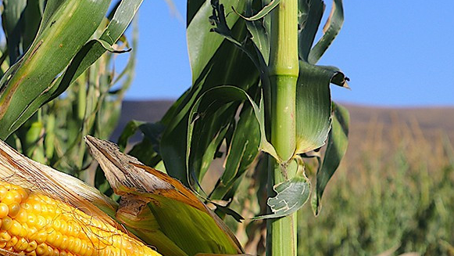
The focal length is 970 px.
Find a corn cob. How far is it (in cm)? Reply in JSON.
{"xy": [72, 244], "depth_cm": 37.9}
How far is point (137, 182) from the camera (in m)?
0.42
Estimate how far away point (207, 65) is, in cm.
51.4
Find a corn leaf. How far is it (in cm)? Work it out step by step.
Pixel: (162, 207)
Endpoints: (86, 141), (234, 253)
Size in pixels = sqrt((234 - 86)**2 + (253 - 141)**2) = 186 px
Real size ~ 8.2 cm
Depth = focal length * real size / size in pixels = 970 * 8.2 / 186 = 42.8 cm
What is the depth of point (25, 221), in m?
0.37
